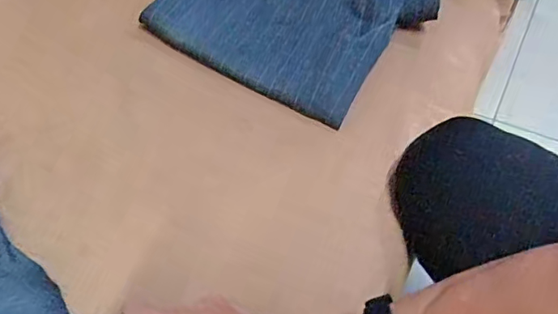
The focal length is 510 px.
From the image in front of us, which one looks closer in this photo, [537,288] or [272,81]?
[537,288]

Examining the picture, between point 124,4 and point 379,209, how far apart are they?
411 millimetres

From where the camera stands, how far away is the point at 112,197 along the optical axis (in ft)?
1.57

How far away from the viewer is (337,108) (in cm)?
51.7

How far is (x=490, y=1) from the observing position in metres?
0.68

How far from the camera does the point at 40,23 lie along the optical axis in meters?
0.64

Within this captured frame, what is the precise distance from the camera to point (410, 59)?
0.59 metres

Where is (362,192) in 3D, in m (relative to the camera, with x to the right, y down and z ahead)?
(0.079, 0.033, 0.494)

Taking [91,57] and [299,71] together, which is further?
[91,57]

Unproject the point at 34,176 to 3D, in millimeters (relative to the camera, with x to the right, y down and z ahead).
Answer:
(-235, 19, 488)

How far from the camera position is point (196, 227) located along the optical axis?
1.541 feet

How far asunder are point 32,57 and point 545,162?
22.17 inches

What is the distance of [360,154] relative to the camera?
1.662 feet

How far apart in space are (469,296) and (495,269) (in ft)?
0.08

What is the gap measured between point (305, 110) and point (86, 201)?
230mm

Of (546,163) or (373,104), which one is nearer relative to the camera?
(546,163)

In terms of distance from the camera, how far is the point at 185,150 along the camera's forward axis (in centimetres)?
50.7

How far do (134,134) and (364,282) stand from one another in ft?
0.87

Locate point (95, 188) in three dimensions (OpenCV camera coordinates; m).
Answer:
(-0.173, 0.029, 0.484)

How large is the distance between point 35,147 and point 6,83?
117 millimetres

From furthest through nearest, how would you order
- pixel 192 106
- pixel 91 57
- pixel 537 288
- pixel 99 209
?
pixel 91 57 → pixel 192 106 → pixel 99 209 → pixel 537 288

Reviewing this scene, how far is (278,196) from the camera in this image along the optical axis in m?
0.49

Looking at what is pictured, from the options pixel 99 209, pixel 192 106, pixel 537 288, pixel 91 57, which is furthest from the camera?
pixel 91 57
